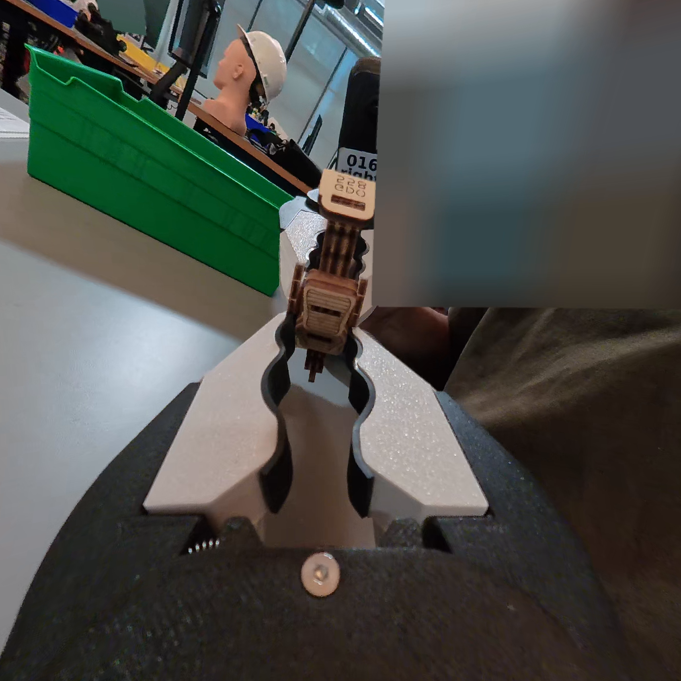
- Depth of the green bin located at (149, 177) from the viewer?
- About 324 mm from the camera.
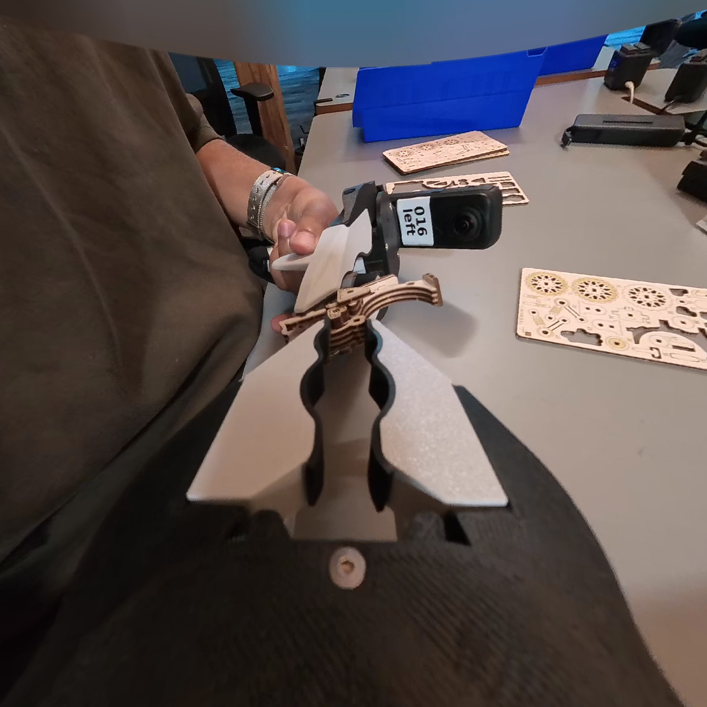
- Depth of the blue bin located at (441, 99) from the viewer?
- About 508 mm from the camera.
